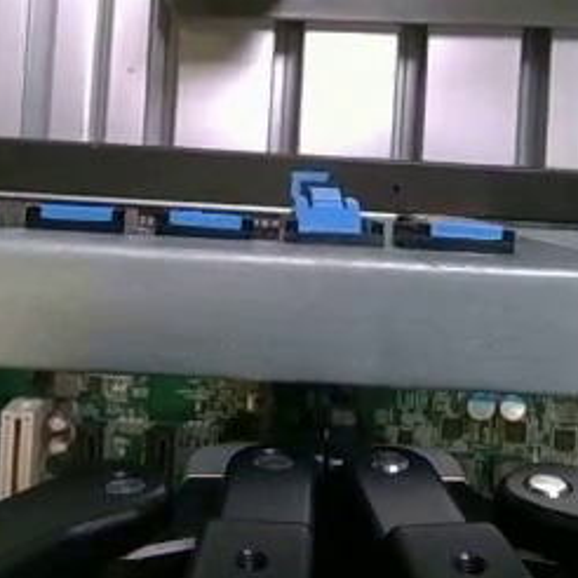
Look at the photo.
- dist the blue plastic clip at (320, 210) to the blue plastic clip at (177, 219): 2.5 cm
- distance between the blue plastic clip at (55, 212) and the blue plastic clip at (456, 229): 6.3 cm
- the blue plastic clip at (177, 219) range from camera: 14.1 cm
